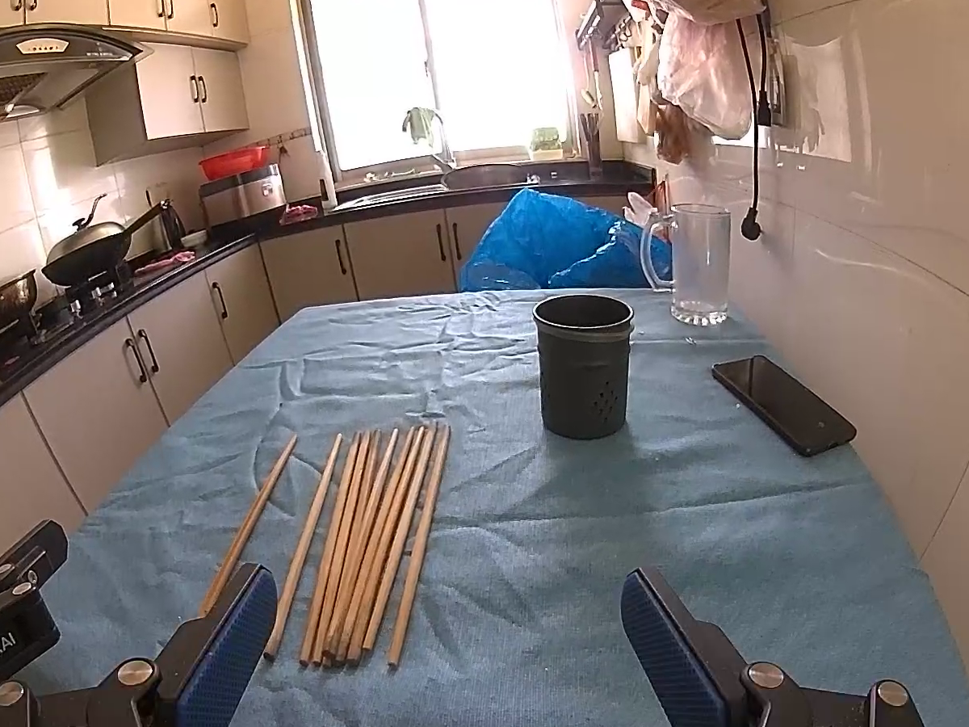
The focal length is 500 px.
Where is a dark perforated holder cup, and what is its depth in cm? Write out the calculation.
Position in the image: (584, 377)
Edges: (538, 366), (630, 366)
Apparent span = 630 − 538 = 92 px
Physical span ≈ 7.4 cm
Depth = focal length × physical span / apparent span = 500 × 7.4 / 92 = 40.2 cm
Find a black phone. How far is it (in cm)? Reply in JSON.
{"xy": [782, 405], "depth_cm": 38.6}
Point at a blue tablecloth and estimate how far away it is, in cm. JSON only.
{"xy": [538, 587], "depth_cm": 28.0}
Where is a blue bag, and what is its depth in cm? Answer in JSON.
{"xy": [555, 239], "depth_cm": 94.3}
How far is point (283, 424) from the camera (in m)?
0.488
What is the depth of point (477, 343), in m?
0.592
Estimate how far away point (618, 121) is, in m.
1.551
